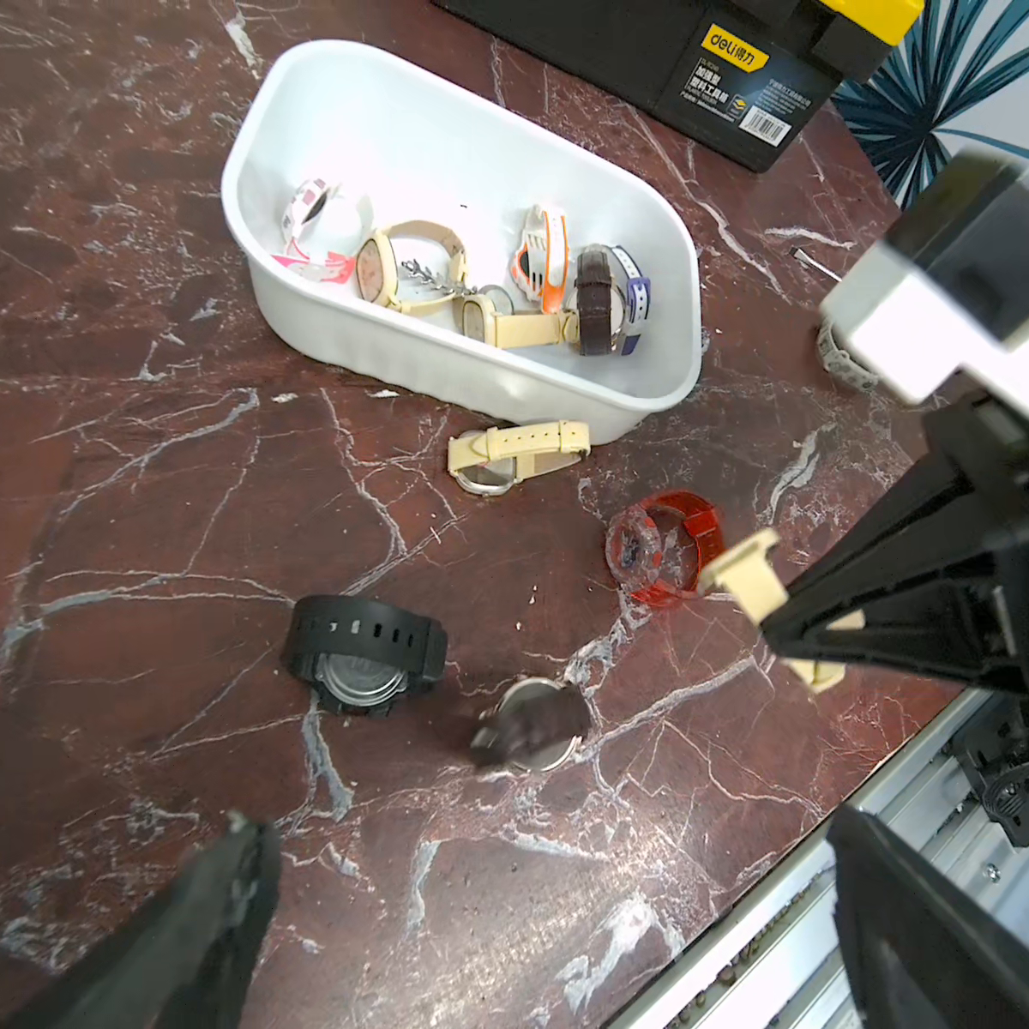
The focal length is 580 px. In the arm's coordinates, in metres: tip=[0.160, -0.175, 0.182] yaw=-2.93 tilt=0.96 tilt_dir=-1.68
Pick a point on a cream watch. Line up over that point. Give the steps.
Cream watch: pixel (494, 459)
Spot straight below the gripper: (378, 808)
Error right in the picture ≈ 0.035 m
Error up in the picture ≈ 0.151 m
Picture right, in the arm's axes = (cos(yaw), sin(yaw)) = (cos(-2.93), sin(-2.93)) = (-0.978, -0.210)
Picture up, in the arm's axes = (-sin(yaw), cos(yaw)) = (0.210, -0.978)
Move = error right × picture right + error up × picture up = 0.035 × (-0.978, -0.210) + 0.151 × (0.210, -0.978) = (-0.003, -0.155) m
Target = tip + move = (0.160, -0.175) + (-0.003, -0.155) = (0.157, -0.330) m
Distance to move = √((-0.003)² + (-0.155)²) = 0.155 m
Already lined up (within 0.02 m)? 0.155 ≥ 0.02, so no
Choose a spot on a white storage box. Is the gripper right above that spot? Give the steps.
White storage box: pixel (357, 119)
Spot straight below the gripper: (378, 808)
Error right in the picture ≈ -0.057 m
Error up in the picture ≈ 0.332 m
Picture right, in the arm's axes = (cos(yaw), sin(yaw)) = (cos(-2.93), sin(-2.93)) = (-0.978, -0.210)
Picture up, in the arm's axes = (-sin(yaw), cos(yaw)) = (0.210, -0.978)
Move = error right × picture right + error up × picture up = -0.057 × (-0.978, -0.210) + 0.332 × (0.210, -0.978) = (0.125, -0.313) m
Target = tip + move = (0.160, -0.175) + (0.125, -0.313) = (0.285, -0.488) m
Distance to move = √(0.125² + (-0.313)²) = 0.337 m
Lined up (within 0.02 m)? 0.337 ≥ 0.02, so no
